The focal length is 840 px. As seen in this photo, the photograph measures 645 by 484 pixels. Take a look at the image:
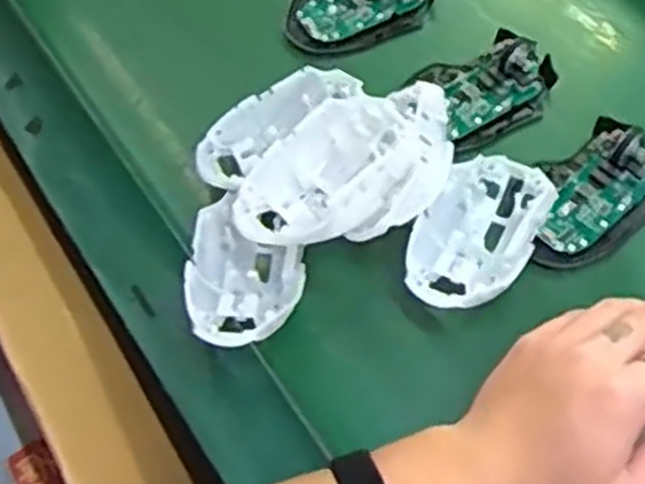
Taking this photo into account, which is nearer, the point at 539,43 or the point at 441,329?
the point at 441,329

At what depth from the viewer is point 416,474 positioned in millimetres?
400

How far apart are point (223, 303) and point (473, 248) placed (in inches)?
5.98

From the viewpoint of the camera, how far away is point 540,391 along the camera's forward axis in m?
0.403

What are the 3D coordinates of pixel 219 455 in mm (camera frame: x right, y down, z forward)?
(-59, 123, 485)

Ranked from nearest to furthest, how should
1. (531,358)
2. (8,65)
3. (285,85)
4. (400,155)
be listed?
(531,358) → (400,155) → (285,85) → (8,65)

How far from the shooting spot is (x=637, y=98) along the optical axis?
0.560 m

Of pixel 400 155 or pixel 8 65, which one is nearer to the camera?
pixel 400 155

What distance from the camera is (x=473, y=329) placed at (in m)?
0.493

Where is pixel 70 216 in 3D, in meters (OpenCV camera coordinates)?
(-0.165, -0.017, 0.557)

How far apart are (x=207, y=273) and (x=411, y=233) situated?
0.124 m

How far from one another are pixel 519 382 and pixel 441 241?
0.117m

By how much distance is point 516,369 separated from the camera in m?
0.424

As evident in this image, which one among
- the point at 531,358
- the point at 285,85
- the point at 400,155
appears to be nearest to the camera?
the point at 531,358

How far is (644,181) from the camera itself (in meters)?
0.522

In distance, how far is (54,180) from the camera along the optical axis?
22.12 inches

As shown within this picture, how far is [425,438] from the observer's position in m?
0.421

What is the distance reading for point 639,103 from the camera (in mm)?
557

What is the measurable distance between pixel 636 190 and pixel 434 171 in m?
0.130

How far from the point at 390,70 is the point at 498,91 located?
80 millimetres

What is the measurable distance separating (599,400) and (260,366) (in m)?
0.201

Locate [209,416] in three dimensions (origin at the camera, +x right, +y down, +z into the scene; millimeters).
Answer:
(-66, 102, 493)

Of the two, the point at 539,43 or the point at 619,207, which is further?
the point at 539,43
